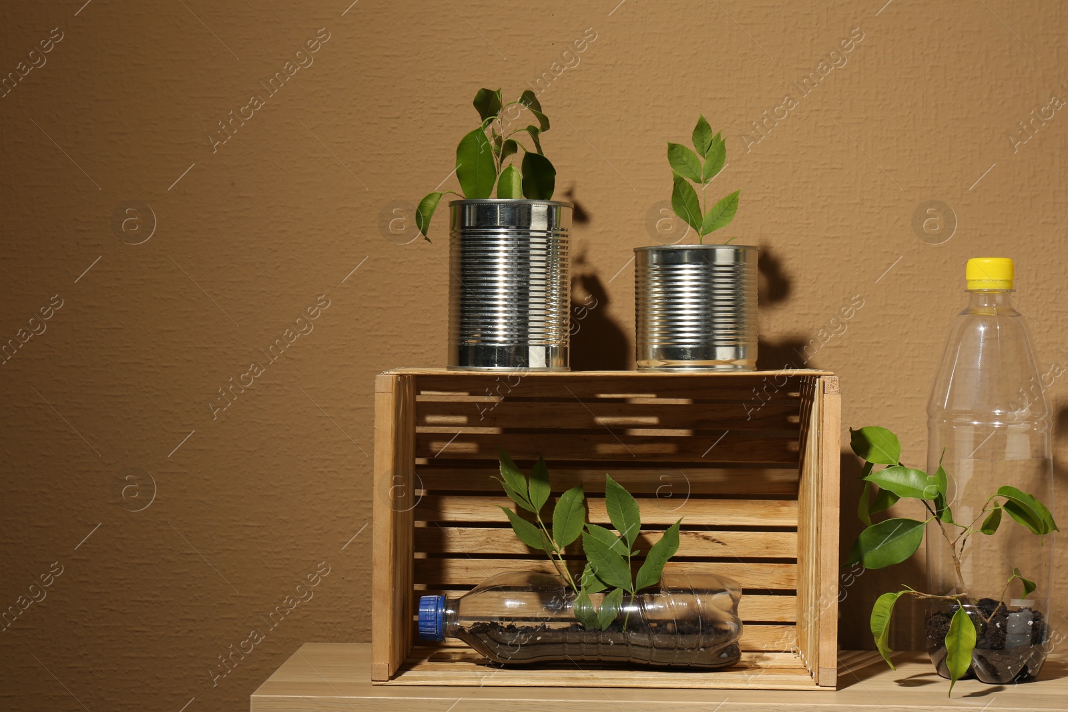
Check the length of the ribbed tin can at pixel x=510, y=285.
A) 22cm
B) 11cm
B
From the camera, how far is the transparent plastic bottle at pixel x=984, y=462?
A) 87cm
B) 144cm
A
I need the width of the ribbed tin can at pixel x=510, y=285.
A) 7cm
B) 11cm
A
